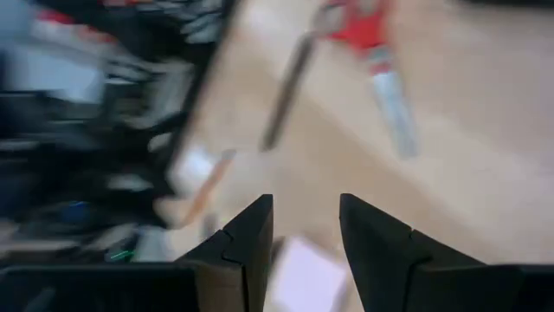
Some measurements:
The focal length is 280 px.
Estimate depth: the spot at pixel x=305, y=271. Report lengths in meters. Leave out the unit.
0.262
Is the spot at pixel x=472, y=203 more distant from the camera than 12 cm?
yes
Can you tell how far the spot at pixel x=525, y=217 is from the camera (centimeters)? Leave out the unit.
14.8
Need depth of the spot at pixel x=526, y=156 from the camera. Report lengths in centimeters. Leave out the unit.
15.3
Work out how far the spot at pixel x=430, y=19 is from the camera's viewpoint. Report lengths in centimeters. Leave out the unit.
21.2
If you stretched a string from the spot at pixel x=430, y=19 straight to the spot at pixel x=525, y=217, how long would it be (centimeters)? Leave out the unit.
15.3
